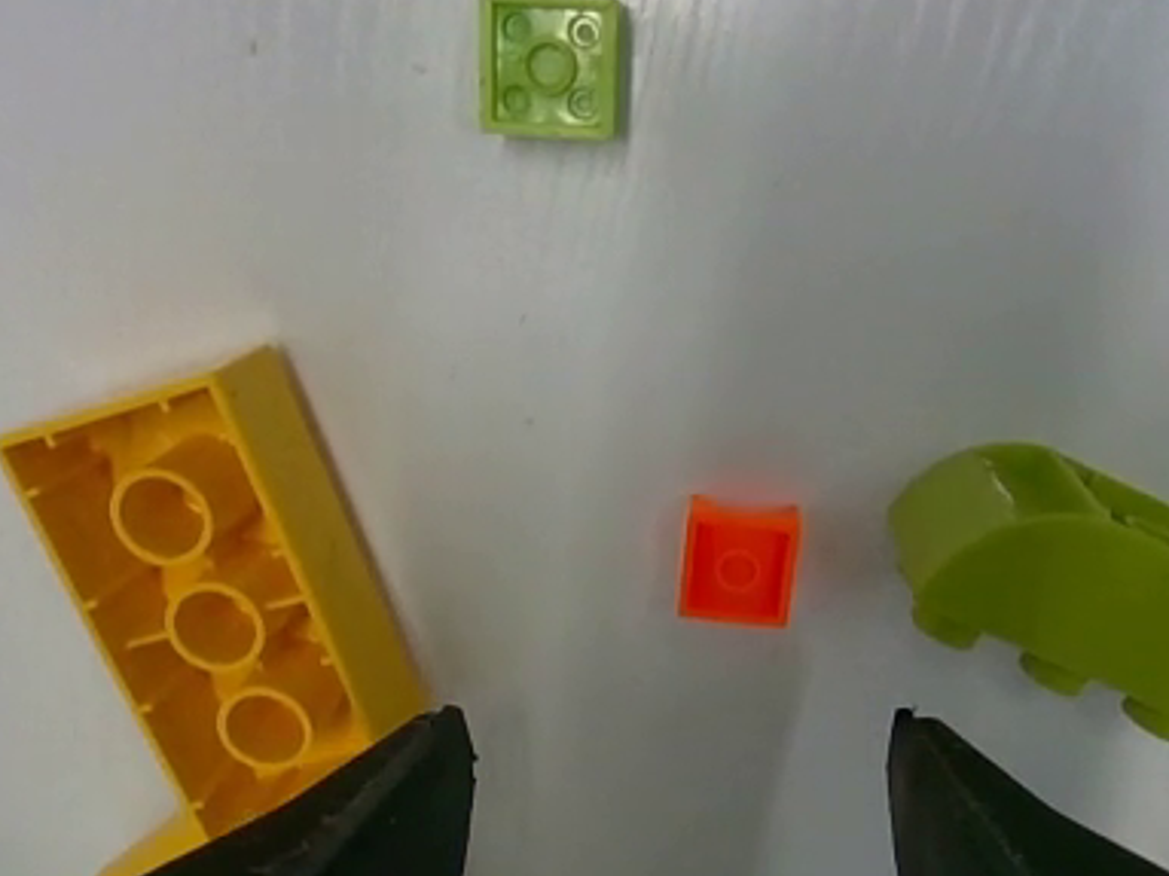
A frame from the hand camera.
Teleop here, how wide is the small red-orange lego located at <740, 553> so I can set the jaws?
~1.6 cm

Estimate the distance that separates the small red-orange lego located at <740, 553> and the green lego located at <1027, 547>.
~4.2 cm

